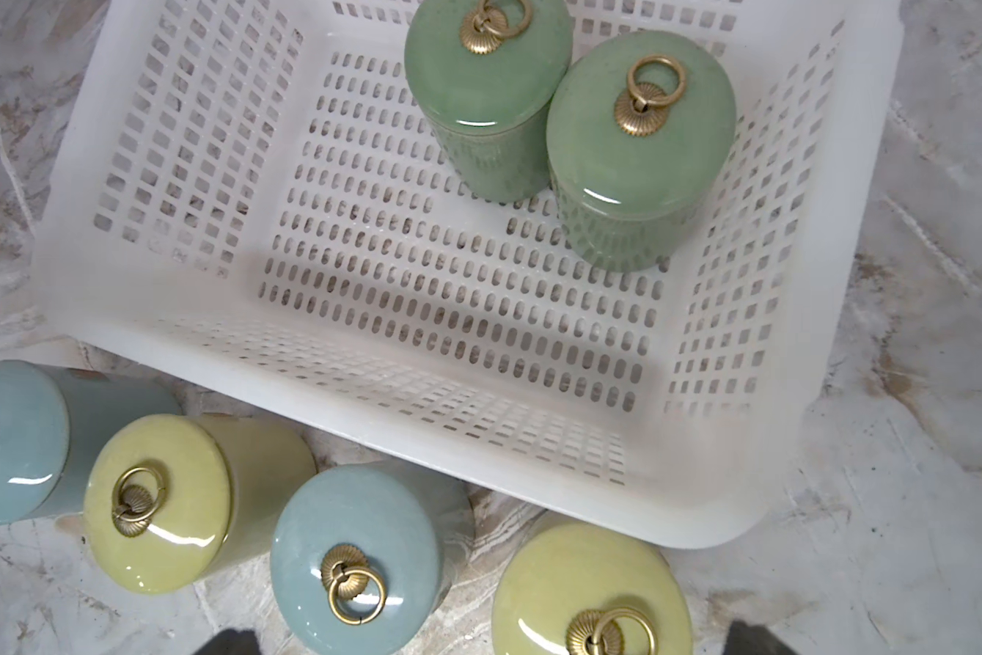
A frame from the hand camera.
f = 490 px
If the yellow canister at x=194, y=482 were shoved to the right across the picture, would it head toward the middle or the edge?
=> the middle
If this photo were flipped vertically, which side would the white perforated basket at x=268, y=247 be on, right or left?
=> left
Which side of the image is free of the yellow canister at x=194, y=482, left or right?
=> right
